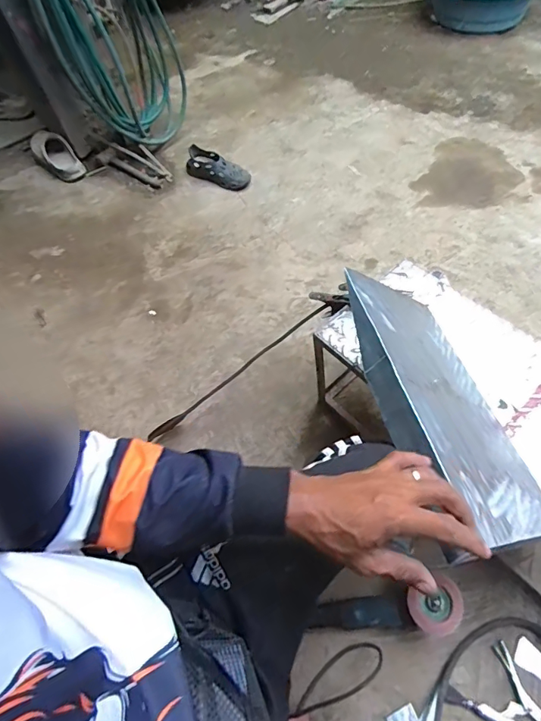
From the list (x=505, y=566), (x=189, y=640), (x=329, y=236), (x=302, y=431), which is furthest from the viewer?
(x=329, y=236)

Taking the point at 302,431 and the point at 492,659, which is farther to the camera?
the point at 302,431

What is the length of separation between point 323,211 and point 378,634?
1.283 meters

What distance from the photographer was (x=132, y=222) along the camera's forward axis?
65.23 inches

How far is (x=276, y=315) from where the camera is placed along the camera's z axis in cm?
139.0

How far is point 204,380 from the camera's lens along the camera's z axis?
4.214 feet

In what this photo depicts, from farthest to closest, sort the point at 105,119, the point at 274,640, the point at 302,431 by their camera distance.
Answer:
the point at 105,119 > the point at 302,431 > the point at 274,640

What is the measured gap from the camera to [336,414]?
1191 millimetres

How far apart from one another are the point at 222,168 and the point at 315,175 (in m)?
0.369

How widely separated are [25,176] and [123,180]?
14.14 inches

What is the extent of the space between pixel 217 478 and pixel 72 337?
120.4 centimetres

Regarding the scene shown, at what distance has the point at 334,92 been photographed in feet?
6.747

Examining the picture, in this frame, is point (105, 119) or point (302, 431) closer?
point (302, 431)

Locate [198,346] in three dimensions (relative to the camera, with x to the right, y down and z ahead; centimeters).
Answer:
(-20.7, -5.0, 135.7)

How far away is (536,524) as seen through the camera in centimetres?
59.3

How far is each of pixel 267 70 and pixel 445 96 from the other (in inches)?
38.13

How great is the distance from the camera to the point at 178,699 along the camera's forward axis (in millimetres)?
362

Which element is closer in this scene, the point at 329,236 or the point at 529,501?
the point at 529,501

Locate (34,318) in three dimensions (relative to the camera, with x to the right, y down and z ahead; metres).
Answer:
(-0.729, -0.143, 1.470)

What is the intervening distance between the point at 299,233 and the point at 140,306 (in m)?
0.584

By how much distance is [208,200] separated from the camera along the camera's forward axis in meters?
1.706

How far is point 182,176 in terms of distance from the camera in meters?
1.810

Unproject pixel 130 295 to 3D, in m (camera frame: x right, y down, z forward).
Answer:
(-0.445, -0.221, 1.482)
